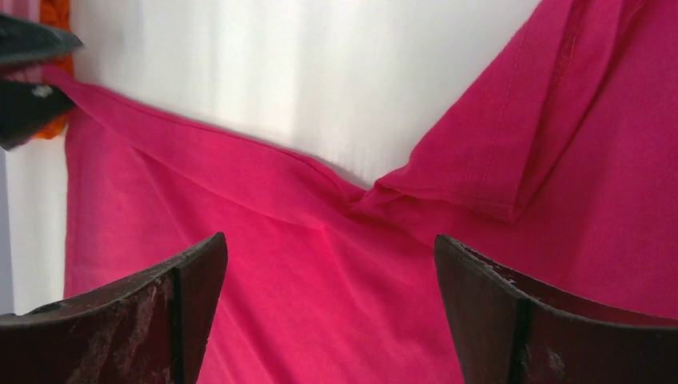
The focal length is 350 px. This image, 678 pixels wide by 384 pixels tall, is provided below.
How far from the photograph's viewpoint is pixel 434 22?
16.2 cm

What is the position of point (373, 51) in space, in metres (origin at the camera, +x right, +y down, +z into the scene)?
(0.018, -0.074, 0.179)

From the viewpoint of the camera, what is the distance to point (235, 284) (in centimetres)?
25.1

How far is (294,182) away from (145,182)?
173 millimetres

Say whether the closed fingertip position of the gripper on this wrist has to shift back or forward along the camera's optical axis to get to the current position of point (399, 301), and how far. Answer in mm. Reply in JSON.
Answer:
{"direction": "forward", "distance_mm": 31}

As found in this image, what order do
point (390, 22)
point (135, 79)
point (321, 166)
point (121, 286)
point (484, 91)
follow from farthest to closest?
1. point (135, 79)
2. point (321, 166)
3. point (390, 22)
4. point (484, 91)
5. point (121, 286)

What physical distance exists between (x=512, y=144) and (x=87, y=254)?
44.2cm

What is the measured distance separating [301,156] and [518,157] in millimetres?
118

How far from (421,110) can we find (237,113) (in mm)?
131

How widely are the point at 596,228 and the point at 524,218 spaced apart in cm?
2.5

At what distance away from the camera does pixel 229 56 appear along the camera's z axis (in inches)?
9.37

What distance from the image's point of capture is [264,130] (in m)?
0.226

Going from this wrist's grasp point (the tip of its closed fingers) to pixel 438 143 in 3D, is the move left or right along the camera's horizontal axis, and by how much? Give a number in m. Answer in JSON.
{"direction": "right", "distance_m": 0.050}

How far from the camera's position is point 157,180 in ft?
0.943

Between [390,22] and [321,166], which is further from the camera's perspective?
[321,166]

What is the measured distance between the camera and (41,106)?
0.320 m

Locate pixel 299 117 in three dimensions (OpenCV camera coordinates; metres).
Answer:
(-0.024, -0.047, 0.209)

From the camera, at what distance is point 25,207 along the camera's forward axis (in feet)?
1.599

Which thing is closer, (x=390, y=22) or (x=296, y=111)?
(x=390, y=22)

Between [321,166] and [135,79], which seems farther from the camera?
[135,79]

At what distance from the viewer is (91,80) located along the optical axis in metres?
0.349

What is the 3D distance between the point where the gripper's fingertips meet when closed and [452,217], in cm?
5.9

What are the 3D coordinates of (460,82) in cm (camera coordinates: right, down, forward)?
(5.6, -5.1, 15.8)

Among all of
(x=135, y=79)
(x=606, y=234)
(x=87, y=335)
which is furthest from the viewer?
(x=135, y=79)

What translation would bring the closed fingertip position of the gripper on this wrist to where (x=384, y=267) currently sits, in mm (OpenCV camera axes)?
(28, 18, 34)

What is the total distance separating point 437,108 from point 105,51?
33.4 centimetres

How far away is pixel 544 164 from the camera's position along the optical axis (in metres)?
0.139
